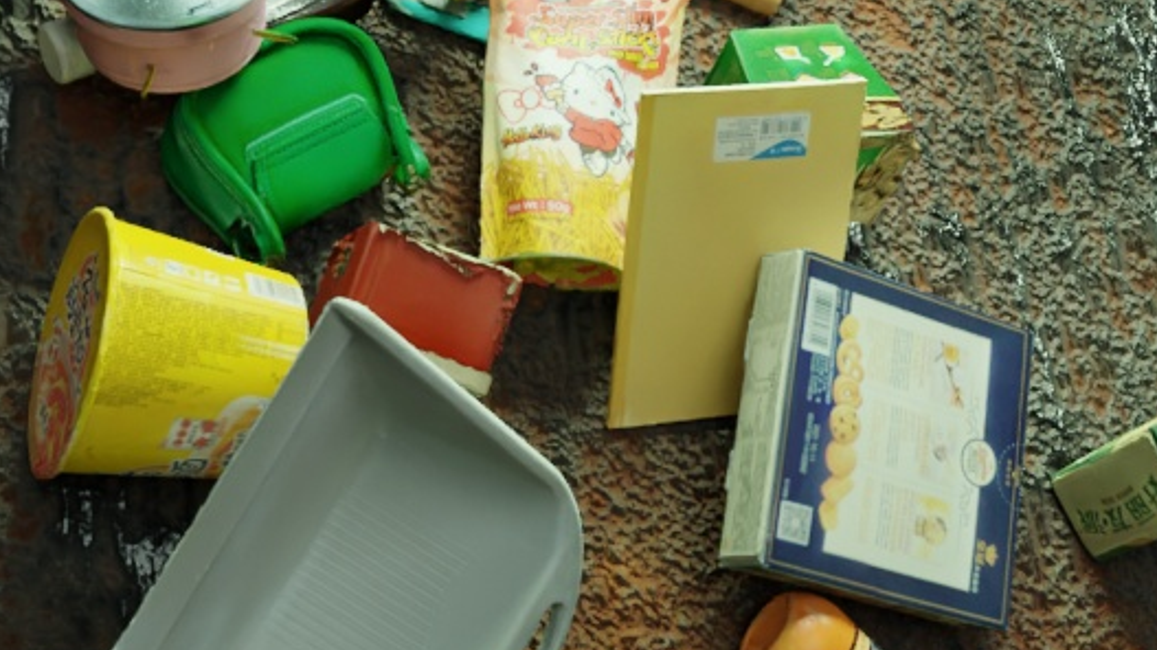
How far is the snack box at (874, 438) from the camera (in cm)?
114.9
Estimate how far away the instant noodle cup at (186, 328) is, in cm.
102.7
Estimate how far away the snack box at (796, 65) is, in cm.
124.4
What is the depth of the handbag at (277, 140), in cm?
113.7
